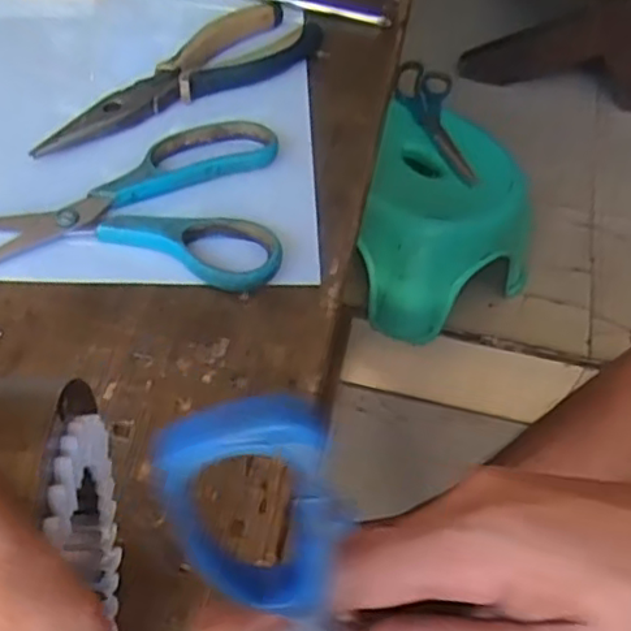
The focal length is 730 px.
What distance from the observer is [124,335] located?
324 millimetres

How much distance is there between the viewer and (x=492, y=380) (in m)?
1.052

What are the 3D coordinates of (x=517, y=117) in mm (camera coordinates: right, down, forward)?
(337, -331, 1336)

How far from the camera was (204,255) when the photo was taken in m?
0.369

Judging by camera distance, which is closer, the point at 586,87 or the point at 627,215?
the point at 627,215

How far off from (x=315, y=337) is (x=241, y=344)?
0.110ft

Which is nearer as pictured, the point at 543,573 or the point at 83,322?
the point at 543,573

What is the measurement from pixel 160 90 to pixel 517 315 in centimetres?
70.9

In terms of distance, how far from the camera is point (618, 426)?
1.872ft

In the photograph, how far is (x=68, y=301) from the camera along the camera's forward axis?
33.4 cm

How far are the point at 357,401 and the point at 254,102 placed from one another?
72.3 centimetres

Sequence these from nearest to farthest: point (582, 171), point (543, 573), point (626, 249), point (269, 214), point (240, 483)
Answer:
1. point (543, 573)
2. point (240, 483)
3. point (269, 214)
4. point (626, 249)
5. point (582, 171)

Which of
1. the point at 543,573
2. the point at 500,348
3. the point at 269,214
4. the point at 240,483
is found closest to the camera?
the point at 543,573

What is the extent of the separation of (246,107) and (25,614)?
375mm

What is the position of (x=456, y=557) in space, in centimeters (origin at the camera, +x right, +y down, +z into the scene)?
(3.8, 6.6, 20.0)

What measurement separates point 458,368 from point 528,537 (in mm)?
861

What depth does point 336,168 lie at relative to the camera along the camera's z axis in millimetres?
415

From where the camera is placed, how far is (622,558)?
199 millimetres

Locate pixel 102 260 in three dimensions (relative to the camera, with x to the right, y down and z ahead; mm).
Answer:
(-107, -27, 361)

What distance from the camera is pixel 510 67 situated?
4.434 ft

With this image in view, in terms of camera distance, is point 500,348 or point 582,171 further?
point 582,171

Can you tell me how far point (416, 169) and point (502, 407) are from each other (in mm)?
374

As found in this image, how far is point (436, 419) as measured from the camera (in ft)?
3.622
